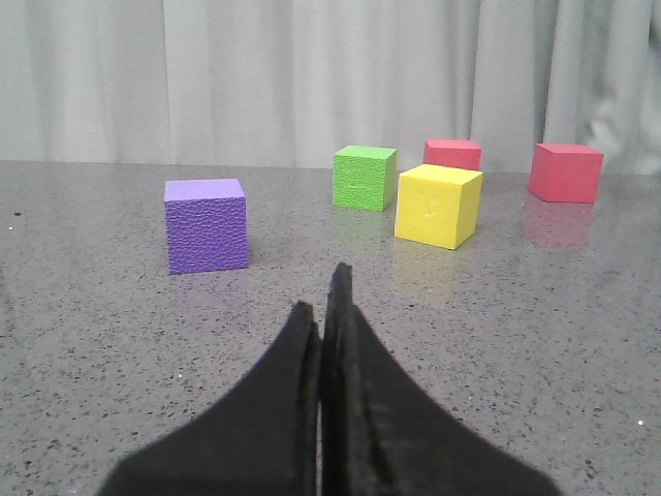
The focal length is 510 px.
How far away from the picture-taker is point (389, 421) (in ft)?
0.222

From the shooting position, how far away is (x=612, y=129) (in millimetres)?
753

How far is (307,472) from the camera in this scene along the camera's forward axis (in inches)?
2.63

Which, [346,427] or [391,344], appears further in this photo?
[391,344]

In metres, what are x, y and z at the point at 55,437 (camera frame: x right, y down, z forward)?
(-0.125, 0.096, 0.231)

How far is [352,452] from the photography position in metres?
0.067

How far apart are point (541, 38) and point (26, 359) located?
0.715 meters

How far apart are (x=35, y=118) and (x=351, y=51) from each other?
1.528ft

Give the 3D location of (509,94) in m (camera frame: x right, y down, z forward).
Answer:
(0.254, -0.186, 0.725)

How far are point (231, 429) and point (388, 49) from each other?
0.709m

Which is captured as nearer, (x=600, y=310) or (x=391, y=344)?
(x=391, y=344)

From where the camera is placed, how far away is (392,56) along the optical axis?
71.5 centimetres

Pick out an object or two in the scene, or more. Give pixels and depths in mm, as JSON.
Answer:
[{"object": "yellow cube", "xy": [439, 205], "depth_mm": 454}, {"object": "green cube", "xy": [365, 179], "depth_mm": 561}]

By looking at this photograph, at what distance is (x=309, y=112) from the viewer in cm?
73.9

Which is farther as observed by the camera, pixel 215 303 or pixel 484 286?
pixel 484 286

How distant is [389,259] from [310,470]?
0.369 m

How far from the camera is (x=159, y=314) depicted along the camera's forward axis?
13.25 inches

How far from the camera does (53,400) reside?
254mm
